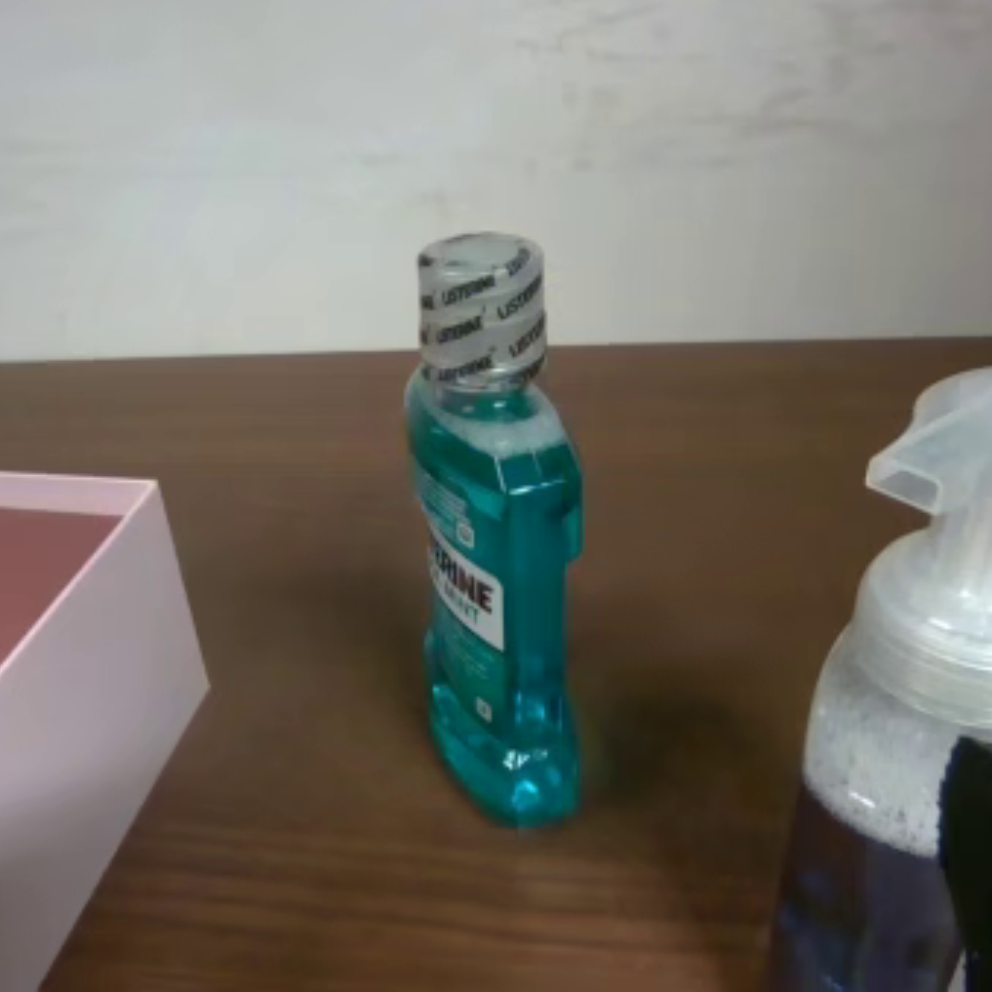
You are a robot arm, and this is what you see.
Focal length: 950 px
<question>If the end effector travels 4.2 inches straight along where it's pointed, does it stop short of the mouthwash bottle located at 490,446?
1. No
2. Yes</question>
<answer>2. Yes</answer>
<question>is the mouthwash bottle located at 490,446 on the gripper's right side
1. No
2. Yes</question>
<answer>2. Yes</answer>
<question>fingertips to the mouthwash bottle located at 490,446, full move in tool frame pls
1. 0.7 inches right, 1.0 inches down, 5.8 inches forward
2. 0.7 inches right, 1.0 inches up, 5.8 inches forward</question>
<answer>1. 0.7 inches right, 1.0 inches down, 5.8 inches forward</answer>
